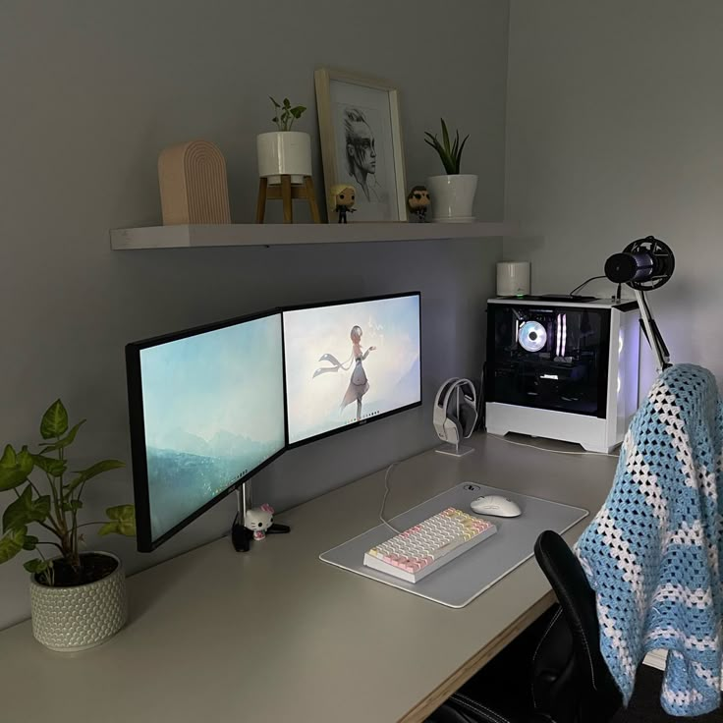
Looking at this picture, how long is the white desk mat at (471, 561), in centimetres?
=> Approximately 48.9cm.
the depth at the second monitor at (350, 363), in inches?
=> The second monitor at (350, 363) sits about 94.6in away.
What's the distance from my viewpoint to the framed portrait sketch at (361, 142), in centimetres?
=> Around 243.4cm.
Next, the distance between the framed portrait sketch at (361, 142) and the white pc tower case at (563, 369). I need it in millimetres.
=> roughly 718mm
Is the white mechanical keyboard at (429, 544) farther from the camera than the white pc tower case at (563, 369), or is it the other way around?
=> That would be the white pc tower case.
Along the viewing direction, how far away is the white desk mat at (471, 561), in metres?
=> 2.104m or so.
